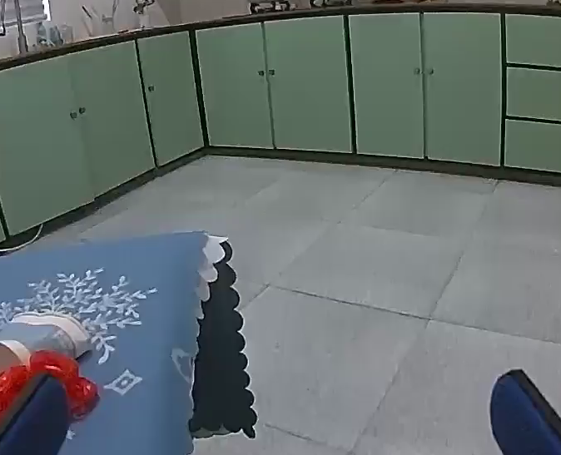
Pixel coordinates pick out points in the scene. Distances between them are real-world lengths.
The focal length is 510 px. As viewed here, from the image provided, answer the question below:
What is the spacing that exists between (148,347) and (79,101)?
199.4 centimetres

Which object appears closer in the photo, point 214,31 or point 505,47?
point 505,47

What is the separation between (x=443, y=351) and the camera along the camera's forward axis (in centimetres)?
112.5

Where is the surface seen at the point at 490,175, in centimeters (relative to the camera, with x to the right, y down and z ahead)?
(93.9, -23.3, 214.2)

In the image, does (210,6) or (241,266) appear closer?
(241,266)

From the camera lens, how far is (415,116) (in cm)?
221.7

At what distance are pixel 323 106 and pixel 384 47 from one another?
0.444 metres

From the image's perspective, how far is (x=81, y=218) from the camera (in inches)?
86.43

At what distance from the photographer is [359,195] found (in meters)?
2.085

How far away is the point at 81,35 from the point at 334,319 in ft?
7.389

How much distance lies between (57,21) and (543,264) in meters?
2.607

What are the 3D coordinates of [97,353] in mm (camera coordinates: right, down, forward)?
(-159, 109, 416)

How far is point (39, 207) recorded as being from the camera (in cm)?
202.8

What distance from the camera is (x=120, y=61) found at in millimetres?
2277

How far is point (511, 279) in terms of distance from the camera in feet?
4.495

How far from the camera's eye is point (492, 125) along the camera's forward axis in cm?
204.2

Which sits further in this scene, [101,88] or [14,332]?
[101,88]

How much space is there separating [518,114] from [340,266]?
1.094m

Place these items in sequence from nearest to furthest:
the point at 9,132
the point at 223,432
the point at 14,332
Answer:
the point at 14,332
the point at 223,432
the point at 9,132

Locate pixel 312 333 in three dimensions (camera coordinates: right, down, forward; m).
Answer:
(0.080, 0.266, 1.258)

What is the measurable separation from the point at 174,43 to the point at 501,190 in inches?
71.32

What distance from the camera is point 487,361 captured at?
3.511 ft

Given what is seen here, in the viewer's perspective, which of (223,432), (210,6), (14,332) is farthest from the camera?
(210,6)
